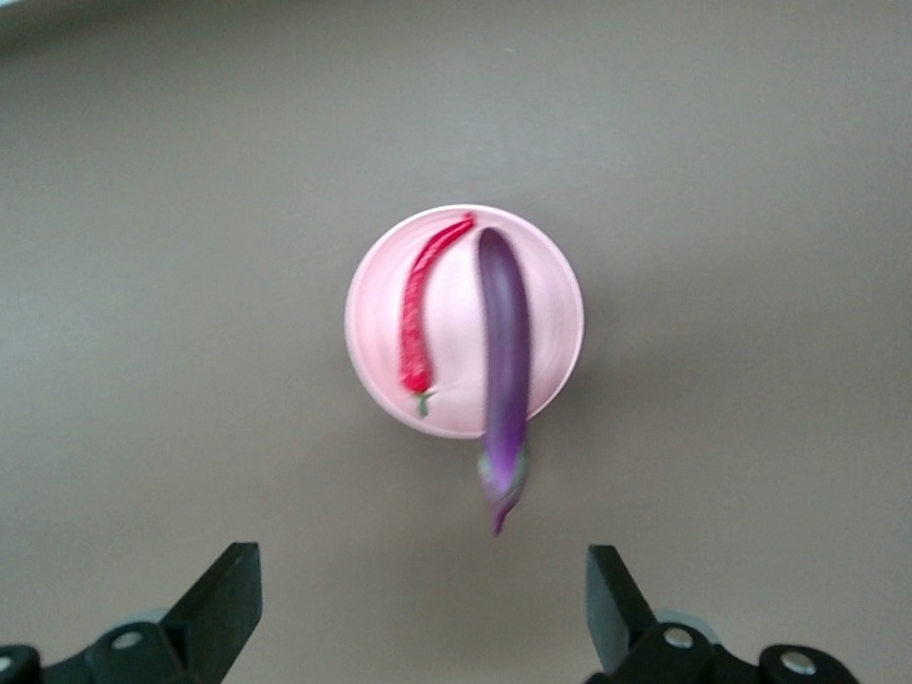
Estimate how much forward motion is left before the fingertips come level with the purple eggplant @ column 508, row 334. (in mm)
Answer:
268 mm
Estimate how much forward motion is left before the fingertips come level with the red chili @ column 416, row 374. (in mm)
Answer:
317 mm
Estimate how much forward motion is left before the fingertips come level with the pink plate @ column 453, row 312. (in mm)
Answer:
327 mm
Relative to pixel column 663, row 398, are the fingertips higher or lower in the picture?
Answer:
lower
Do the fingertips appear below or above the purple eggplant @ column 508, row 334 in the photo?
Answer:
below
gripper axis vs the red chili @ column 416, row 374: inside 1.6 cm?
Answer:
no
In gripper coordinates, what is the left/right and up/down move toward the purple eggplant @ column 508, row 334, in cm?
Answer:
right by 4.6 cm, up by 5.0 cm
